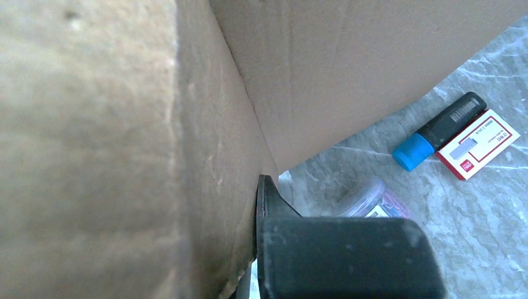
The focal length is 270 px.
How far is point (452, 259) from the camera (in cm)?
26.6
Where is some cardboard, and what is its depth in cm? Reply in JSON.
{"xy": [342, 59], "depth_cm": 11.5}
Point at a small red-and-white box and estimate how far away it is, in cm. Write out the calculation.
Position in the image: (488, 135)
Edge pixels: (448, 168), (505, 121)
Span in the image = sqrt((505 - 448)^2 + (168 - 121)^2) = 74 px
Actual span ≈ 7.1 cm
Depth = focal length * actual span / span in the image = 270 * 7.1 / 74 = 25.9 cm
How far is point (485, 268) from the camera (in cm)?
26.1
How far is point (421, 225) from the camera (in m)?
0.28
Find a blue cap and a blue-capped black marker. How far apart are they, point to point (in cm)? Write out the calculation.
Blue cap: pixel (414, 149), depth ≈ 27.4 cm
Blue-capped black marker: pixel (433, 135), depth ≈ 27.3 cm
Difference across the image ≈ 2.4 cm
Depth difference = 27.4 - 27.3 = 0.1 cm
Distance = sqrt(difference across the image^2 + depth difference^2) = sqrt(2.4^2 + 0.1^2) = 2.4 cm
